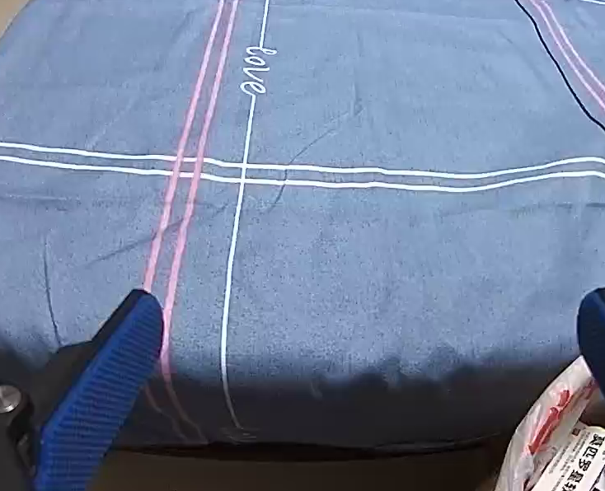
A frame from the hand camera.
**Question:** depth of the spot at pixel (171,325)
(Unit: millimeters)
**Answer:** 265 millimeters or so.

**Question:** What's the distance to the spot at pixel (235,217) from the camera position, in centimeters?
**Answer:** That's 31.0 centimeters.

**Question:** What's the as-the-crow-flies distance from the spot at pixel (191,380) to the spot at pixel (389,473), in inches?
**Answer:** approx 18.4 inches

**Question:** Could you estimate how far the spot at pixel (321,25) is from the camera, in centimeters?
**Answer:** 43.9 centimeters, roughly.

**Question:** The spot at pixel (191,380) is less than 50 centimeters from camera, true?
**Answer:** yes

